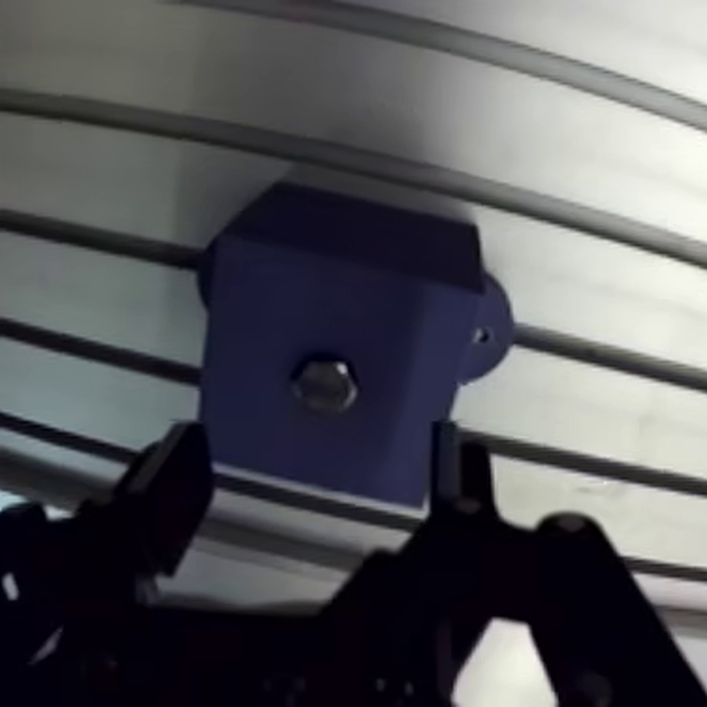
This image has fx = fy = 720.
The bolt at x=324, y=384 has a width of two centimetres.
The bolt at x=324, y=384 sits twenty centimetres from the camera.
